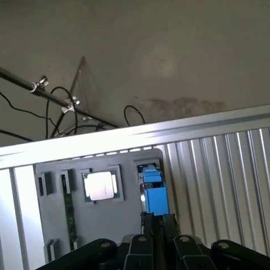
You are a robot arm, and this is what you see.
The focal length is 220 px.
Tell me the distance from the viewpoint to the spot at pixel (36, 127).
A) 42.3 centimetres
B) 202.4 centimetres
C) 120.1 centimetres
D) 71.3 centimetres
C
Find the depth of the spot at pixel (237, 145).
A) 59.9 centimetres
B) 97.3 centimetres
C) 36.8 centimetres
C
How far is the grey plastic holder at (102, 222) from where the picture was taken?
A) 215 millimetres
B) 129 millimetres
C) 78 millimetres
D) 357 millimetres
D
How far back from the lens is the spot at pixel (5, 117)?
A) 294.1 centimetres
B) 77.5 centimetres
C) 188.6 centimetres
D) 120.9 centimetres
D
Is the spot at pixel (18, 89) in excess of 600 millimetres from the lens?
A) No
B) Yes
B
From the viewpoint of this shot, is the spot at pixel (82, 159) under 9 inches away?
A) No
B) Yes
A
